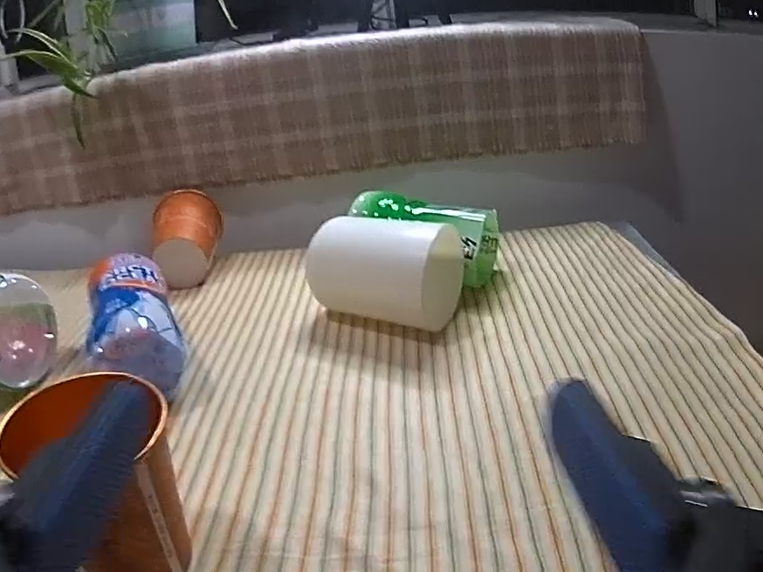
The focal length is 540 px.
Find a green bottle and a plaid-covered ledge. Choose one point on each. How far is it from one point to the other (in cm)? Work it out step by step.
Green bottle: at (476, 227), depth ≈ 39.3 cm
Plaid-covered ledge: at (325, 105), depth ≈ 51.7 cm
Gap in the image plane ≈ 16.9 cm
Depth gap = 51.7 - 39.3 = 12.4 cm
Distance = sqrt(gap in the image plane^2 + depth gap^2) = sqrt(16.9^2 + 12.4^2) = 21.0 cm
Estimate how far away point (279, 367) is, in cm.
35.0
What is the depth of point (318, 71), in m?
0.51
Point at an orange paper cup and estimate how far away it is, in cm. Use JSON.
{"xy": [184, 216], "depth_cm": 48.1}
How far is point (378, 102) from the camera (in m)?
0.52
